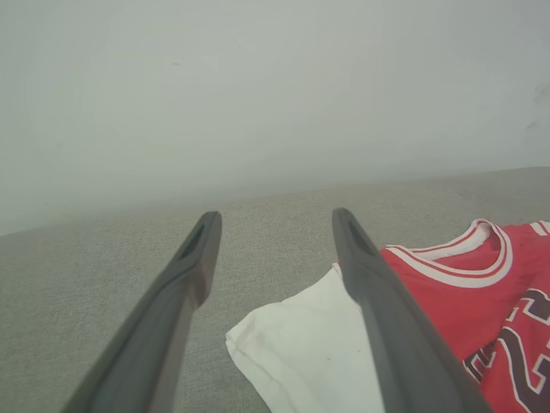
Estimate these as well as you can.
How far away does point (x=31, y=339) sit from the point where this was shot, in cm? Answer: Roughly 24.6 centimeters
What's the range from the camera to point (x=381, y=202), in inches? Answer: Roughly 15.8 inches
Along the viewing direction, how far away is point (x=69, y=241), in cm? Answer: Roughly 35.3 centimeters
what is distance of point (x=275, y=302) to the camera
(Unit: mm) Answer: Roughly 267 millimeters
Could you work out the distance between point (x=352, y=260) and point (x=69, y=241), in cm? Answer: Roughly 38.7 centimeters
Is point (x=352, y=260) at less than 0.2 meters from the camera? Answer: Yep
